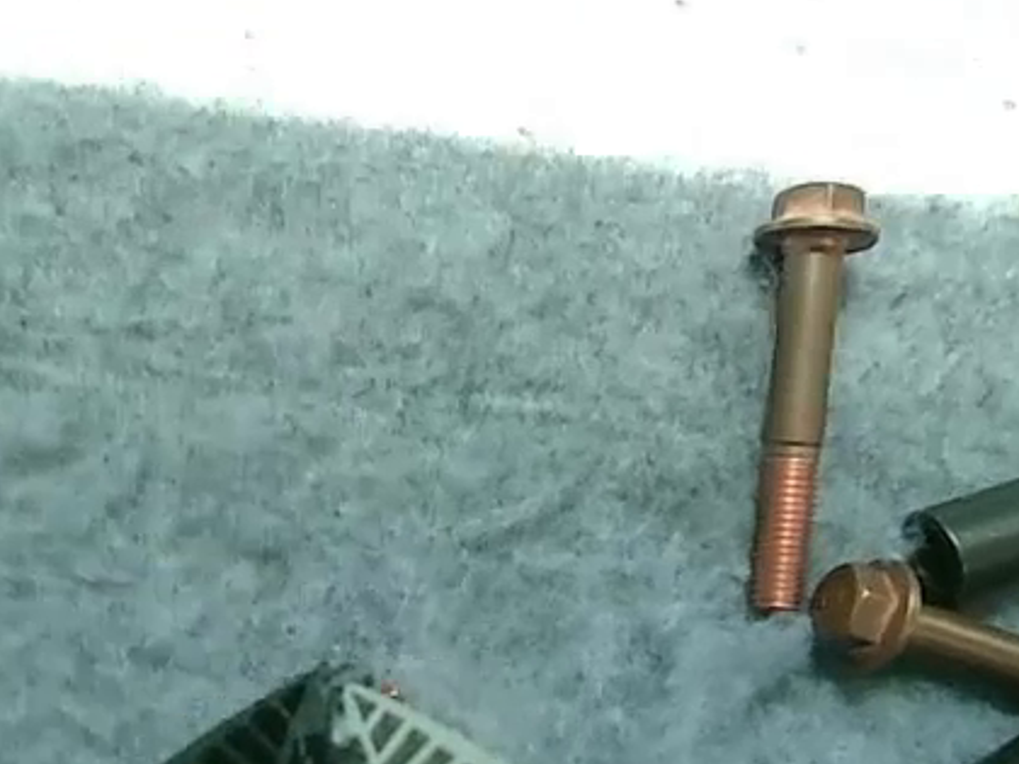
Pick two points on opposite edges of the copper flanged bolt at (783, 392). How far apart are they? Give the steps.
Physical size ≈ 6.4 cm
Opposite edges: (752, 548), (827, 182)
Apparent size = √((827 − 752)² + (548 − 182)²) = 374 px
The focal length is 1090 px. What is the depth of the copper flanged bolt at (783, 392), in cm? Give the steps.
Depth = focal length × physical size / apparent size = 1090 × 6.4 / 374 = 18.7 cm
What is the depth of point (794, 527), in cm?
19.2
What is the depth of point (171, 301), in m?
0.194
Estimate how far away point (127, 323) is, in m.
0.193
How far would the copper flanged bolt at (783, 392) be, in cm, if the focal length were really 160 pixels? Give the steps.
Depth = focal length × physical size / apparent size = 160 × 6.4 / 374 = 2.7 cm
